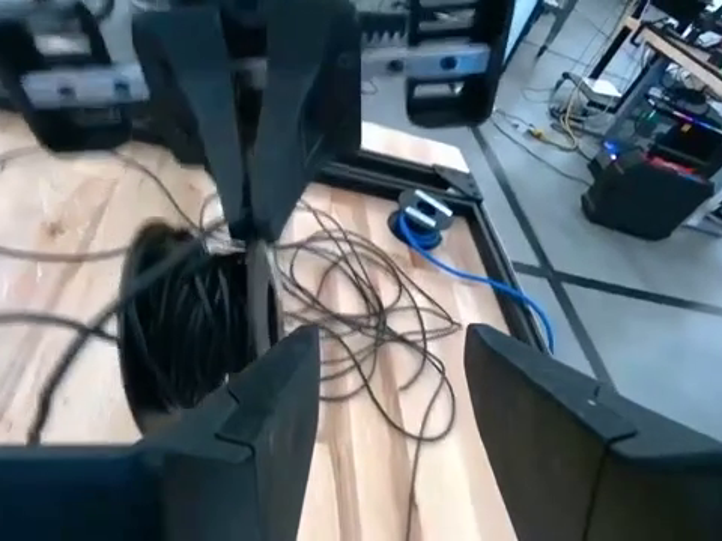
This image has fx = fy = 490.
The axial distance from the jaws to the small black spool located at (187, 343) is 1.2 cm.
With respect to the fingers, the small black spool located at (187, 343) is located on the left.
